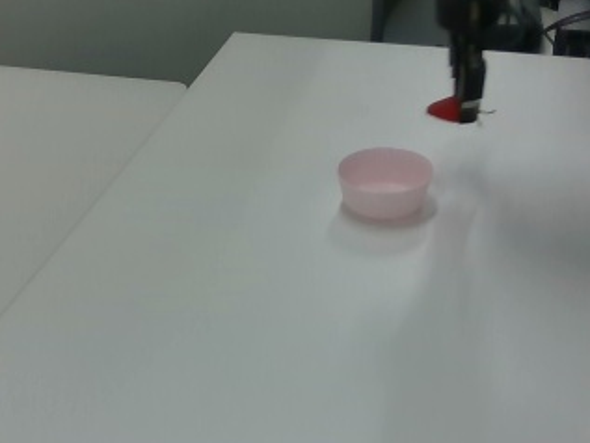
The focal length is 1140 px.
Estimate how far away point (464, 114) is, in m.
1.404
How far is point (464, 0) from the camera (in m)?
1.306
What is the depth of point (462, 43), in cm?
134.1
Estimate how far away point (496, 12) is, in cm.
132.8
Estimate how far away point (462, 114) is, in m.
1.409
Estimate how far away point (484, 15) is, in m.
1.319
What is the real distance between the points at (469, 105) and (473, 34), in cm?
9.8
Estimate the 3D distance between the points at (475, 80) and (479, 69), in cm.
2.0
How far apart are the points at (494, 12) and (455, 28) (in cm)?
4.8
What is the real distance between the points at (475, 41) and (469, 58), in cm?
2.1
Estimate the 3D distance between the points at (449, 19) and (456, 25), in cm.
1.1
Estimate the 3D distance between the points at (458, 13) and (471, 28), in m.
0.024
